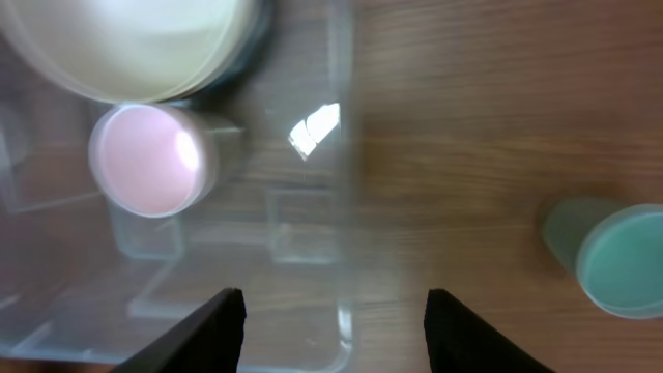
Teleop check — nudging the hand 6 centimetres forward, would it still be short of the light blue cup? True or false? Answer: true
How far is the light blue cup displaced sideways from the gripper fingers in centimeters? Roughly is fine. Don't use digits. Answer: eighteen centimetres to the right
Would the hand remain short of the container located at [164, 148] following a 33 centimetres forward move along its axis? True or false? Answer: false
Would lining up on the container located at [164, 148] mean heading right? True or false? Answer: false
